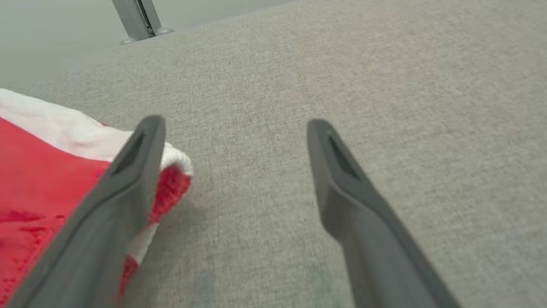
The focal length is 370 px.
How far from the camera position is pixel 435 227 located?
15.5 cm

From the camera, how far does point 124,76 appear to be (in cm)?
28.1

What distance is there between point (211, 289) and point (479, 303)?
0.096 m

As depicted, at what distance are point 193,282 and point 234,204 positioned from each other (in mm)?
39

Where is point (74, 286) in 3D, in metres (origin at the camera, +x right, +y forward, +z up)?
(-0.033, 0.061, -0.022)

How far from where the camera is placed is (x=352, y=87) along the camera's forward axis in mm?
222

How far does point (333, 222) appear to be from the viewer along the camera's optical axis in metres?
0.089

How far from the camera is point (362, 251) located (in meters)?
0.074

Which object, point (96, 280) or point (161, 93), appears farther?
point (161, 93)

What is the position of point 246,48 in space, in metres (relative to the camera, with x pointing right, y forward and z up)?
(-0.022, 0.282, 0.084)

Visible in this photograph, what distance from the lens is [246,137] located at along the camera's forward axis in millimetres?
204

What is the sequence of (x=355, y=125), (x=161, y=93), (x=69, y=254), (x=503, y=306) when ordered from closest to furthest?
(x=69, y=254), (x=503, y=306), (x=355, y=125), (x=161, y=93)

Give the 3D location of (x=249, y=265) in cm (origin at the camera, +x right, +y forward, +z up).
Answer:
(-1.0, 15.4, -4.5)

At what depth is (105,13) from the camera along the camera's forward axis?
573mm

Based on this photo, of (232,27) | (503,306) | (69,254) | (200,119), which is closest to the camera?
(69,254)

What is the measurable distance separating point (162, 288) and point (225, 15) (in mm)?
549

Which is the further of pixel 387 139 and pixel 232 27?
pixel 232 27

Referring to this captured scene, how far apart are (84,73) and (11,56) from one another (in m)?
0.428

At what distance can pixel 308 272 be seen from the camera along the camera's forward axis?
0.491ft

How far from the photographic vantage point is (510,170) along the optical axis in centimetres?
16.9

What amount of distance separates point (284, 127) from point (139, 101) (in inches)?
4.41

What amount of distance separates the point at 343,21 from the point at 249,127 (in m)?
0.138
